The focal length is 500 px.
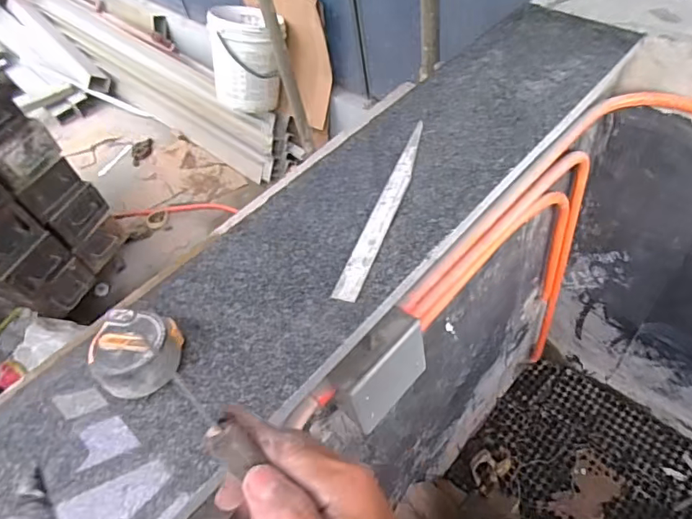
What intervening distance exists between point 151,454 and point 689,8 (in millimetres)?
999

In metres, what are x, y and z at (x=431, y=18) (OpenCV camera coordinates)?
(0.224, -0.624, 1.270)

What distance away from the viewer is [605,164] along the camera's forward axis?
3.140ft

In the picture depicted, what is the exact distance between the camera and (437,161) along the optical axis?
1.948ft

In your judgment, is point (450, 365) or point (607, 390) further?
point (607, 390)

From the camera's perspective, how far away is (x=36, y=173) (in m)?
1.84

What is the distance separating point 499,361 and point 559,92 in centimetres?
80.2

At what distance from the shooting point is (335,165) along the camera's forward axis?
24.24 inches

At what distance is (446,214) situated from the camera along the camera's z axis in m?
0.54

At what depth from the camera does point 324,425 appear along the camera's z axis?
648 mm

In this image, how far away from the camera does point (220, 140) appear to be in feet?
8.64

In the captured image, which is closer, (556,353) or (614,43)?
(614,43)

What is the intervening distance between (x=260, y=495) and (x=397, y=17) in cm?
191.4

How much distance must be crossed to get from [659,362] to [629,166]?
604mm

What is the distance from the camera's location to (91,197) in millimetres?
2010

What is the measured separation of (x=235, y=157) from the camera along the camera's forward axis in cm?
257.1

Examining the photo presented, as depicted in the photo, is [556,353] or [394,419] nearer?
[394,419]

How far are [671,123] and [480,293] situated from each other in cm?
43.9

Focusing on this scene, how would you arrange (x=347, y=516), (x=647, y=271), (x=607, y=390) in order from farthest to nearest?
1. (x=607, y=390)
2. (x=647, y=271)
3. (x=347, y=516)

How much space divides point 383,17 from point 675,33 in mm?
1309

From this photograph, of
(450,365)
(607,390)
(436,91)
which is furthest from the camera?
(607,390)

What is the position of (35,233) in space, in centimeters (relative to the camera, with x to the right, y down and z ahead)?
(-109.3, -9.2, 187.1)

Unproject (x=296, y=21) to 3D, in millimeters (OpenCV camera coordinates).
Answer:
(-196, -973, 2050)
